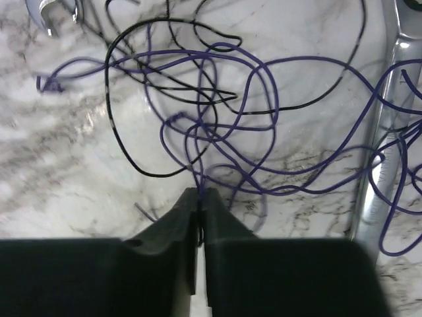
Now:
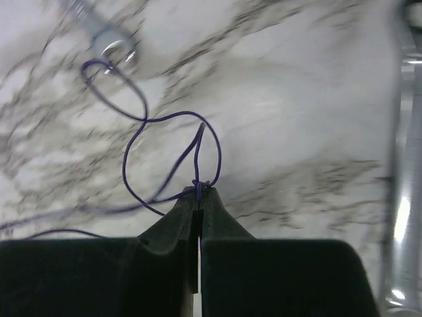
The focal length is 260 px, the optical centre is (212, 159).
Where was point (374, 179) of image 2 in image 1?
[346, 170]
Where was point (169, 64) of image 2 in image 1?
[123, 28]
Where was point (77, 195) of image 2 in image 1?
[25, 177]
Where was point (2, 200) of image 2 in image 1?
out of view
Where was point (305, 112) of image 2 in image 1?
[279, 94]
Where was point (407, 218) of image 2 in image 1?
[372, 210]
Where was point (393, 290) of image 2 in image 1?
hidden
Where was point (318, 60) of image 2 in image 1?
[298, 34]
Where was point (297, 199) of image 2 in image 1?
[265, 188]
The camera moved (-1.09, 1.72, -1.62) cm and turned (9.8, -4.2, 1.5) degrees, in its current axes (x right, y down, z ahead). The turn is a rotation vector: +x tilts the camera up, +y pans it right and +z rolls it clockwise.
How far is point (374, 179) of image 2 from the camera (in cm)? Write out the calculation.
Same point in image 1: (346, 170)
Lens distortion: small
With the camera's turn undone = (346, 170) rotated by (-9.8, 4.2, -1.5) degrees = (375, 213)
Shift in y = 213 - 179 = 34 px
Pixels from centre = 213 - 159 = 54 px
Depth = (focal length × move down - pixels from centre × move ahead) / shift = (260 × 1.72 - 54 × (-1.62)) / 34 = (447.2 - (-87.48)) / 34 = 534.68 / 34 = 15.7 cm
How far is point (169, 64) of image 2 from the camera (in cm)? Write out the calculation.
Same point in image 1: (123, 28)
Lens distortion: small
With the camera's turn undone = (123, 28) rotated by (-9.8, 4.2, -1.5) degrees = (146, 84)
Shift in x = 146 - 169 = -23 px
Pixels from centre = 146 - 212 = -66 px
Depth = (focal length × move right - pixels from centre × move ahead) / shift = (260 × (-1.09) - (-66) × (-1.62)) / (-23) = (-283.4 - 106.92) / (-23) = -390.32 / (-23) = 17.0 cm
